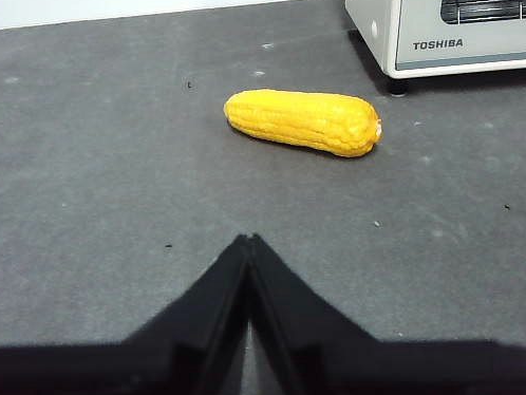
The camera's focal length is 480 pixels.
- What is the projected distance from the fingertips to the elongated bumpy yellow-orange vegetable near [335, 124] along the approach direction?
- 0.229 m
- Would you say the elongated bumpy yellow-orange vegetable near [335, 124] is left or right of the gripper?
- Right
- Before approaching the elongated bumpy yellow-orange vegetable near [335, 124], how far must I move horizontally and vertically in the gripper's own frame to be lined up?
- 0.063 m to the right / 0.031 m down
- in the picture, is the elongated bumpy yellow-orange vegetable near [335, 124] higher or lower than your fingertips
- Higher
